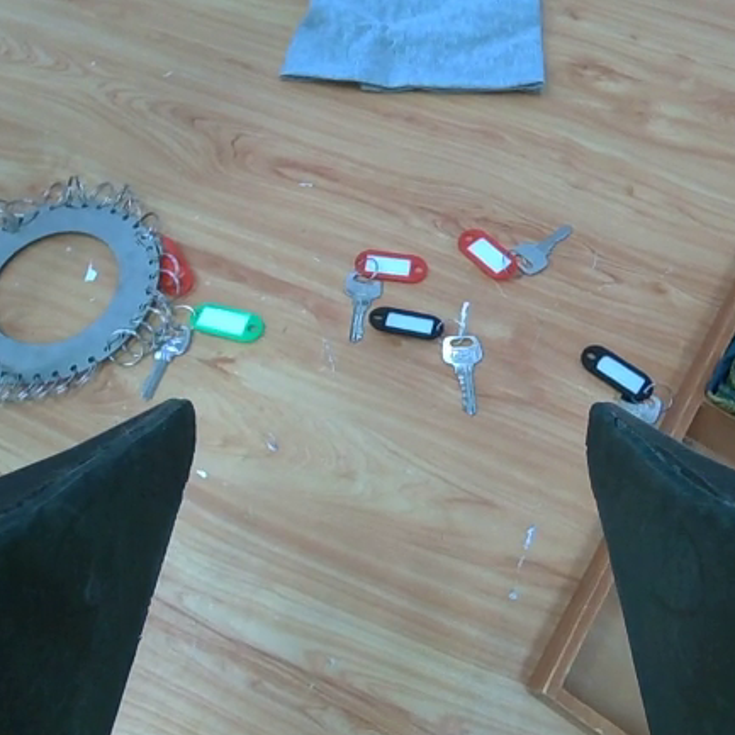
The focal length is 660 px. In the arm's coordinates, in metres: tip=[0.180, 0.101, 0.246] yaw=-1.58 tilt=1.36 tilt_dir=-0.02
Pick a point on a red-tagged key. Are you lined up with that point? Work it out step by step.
Red-tagged key: pixel (479, 246)
Spot straight below the gripper: (391, 573)
Error right in the picture: about 0.057 m
Error up in the picture: about 0.213 m
Picture right, in the arm's axes = (cos(yaw), sin(yaw)) = (cos(-1.58), sin(-1.58)) = (-0.009, -1.000)
Picture up, in the arm's axes = (-sin(yaw), cos(yaw)) = (1.000, -0.009)
Move = error right * picture right + error up * picture up = 0.057 * (-0.009, -1.000) + 0.213 * (1.000, -0.009) = (0.212, -0.059) m
New position = tip + move = (0.180, 0.101) + (0.212, -0.059) = (0.392, 0.042) m
Distance to move = sqrt(0.212^2 + (-0.059)^2) = 0.220 m
Lined up (within 0.02 m)? 0.220 >= 0.02, so no
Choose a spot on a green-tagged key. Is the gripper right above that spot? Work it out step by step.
Green-tagged key: pixel (230, 323)
Spot straight below the gripper: (391, 573)
Error right in the picture: about -0.106 m
Error up in the picture: about 0.151 m
Picture right, in the arm's axes = (cos(yaw), sin(yaw)) = (cos(-1.58), sin(-1.58)) = (-0.009, -1.000)
Picture up, in the arm's axes = (-sin(yaw), cos(yaw)) = (1.000, -0.009)
Move = error right * picture right + error up * picture up = -0.106 * (-0.009, -1.000) + 0.151 * (1.000, -0.009) = (0.152, 0.105) m
New position = tip + move = (0.180, 0.101) + (0.152, 0.105) = (0.332, 0.206) m
Distance to move = sqrt(0.152^2 + 0.105^2) = 0.185 m
Lined up (within 0.02 m)? 0.185 >= 0.02, so no
